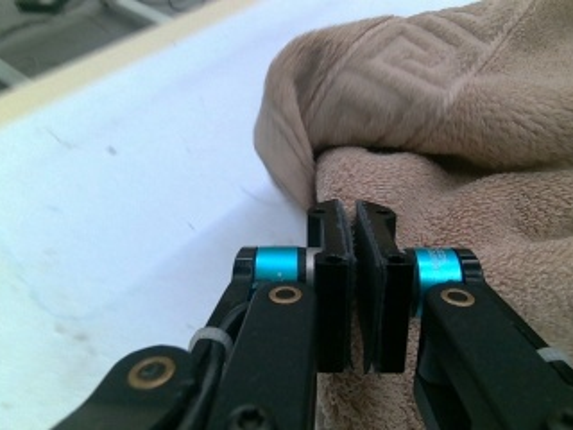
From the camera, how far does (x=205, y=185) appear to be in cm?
27.0

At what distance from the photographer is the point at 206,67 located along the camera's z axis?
14.10 inches

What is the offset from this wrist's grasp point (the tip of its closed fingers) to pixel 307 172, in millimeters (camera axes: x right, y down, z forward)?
(-7, -27, 64)

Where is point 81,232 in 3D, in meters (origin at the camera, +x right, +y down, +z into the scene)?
(-0.130, 0.011, 0.254)

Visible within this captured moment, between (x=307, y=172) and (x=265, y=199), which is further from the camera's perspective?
(x=265, y=199)

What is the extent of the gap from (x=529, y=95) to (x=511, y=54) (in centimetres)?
2.7

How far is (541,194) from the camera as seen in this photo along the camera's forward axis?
0.157m

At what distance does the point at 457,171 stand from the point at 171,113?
0.234 meters

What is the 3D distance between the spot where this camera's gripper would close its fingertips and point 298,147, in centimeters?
7.6

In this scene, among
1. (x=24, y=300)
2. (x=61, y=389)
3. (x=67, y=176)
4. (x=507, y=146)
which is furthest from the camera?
(x=67, y=176)

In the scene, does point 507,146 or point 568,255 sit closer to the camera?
point 568,255

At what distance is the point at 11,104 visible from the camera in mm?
343

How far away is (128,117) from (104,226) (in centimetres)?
11.0

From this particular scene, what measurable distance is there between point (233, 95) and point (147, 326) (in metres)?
0.201

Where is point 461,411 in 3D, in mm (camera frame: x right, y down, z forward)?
(32, 35, 68)

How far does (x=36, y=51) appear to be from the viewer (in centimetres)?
159.1

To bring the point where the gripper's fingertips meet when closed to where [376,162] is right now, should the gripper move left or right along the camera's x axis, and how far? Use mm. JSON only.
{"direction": "right", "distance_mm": 24}

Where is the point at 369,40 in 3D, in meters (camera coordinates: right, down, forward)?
(0.037, -0.077, 0.169)

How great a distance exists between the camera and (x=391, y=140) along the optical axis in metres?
0.177

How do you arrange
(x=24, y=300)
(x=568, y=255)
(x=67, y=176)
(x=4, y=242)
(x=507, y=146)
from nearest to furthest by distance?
1. (x=568, y=255)
2. (x=507, y=146)
3. (x=24, y=300)
4. (x=4, y=242)
5. (x=67, y=176)

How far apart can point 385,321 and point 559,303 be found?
0.084 metres

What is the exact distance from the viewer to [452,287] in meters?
0.073

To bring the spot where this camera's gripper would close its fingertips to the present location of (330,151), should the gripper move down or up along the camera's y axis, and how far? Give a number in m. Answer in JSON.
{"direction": "up", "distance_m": 0.037}

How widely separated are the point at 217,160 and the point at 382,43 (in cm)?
15.1

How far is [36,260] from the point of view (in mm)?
243

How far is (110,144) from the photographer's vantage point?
0.994 ft

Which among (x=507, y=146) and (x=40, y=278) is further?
(x=40, y=278)
